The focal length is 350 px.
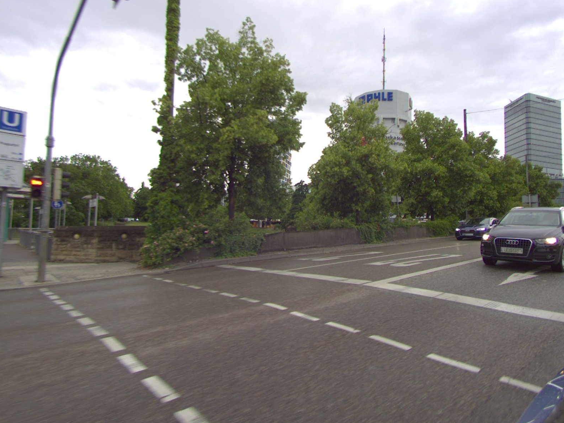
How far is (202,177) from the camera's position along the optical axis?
14.8 m

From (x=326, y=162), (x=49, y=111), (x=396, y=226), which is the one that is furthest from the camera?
(x=396, y=226)

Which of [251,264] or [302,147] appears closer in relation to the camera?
[251,264]

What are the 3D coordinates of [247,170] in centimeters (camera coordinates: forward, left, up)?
(1548, 152, 174)

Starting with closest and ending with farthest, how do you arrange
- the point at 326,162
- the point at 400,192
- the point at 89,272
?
the point at 89,272, the point at 326,162, the point at 400,192

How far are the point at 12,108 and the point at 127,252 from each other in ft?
23.2

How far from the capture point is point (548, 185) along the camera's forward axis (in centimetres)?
5567

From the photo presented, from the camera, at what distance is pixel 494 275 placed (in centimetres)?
813

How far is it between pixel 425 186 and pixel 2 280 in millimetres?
25089

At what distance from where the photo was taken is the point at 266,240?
48.0 feet

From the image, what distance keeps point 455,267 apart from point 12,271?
13402 mm

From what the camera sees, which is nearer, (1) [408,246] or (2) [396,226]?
(1) [408,246]

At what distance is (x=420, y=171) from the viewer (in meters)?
26.7

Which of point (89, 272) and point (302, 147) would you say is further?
point (302, 147)

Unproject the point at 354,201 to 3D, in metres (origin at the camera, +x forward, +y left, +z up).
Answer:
(20.15, -4.08, 0.55)

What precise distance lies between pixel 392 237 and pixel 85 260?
15742 millimetres

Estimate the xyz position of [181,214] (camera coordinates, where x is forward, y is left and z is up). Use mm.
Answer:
(12983, 3719, -106)

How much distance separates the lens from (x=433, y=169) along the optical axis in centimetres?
2591

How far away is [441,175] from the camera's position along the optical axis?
25.6m

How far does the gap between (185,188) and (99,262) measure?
15.4ft

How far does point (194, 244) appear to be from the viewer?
12.3 m

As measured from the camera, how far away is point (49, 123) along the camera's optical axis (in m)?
9.57

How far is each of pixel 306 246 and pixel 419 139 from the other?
17.9 meters
